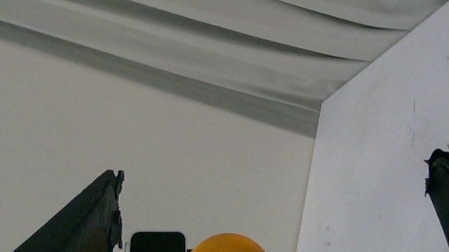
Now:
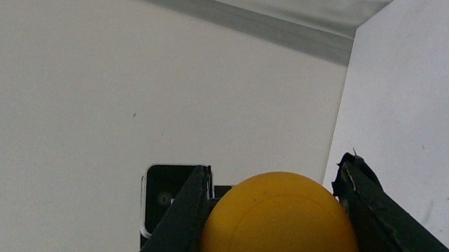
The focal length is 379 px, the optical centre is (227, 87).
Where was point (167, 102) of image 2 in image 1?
[146, 175]
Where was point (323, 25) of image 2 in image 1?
[292, 99]
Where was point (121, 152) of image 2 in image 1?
hidden
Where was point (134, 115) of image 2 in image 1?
hidden
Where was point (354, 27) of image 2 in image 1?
[319, 101]
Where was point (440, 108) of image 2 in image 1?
[393, 180]
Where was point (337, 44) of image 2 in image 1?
[304, 117]
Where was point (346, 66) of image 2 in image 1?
[313, 138]
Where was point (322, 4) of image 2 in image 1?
[289, 82]
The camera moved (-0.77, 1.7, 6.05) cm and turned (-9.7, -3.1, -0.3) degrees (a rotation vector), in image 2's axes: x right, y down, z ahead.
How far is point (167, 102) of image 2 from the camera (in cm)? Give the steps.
In image 1: (146, 175)
Lens distortion: small
Corrected for the turn = (146, 175) rotated by (9.7, 3.1, 0.3) degrees = (169, 108)
Shift in y = 108 - 102 = 6 px, too small to triangulate
Depth ≈ 80.8 cm
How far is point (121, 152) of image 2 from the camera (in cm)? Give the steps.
In image 1: hidden, so can't triangulate
Depth ≈ 78.2 cm
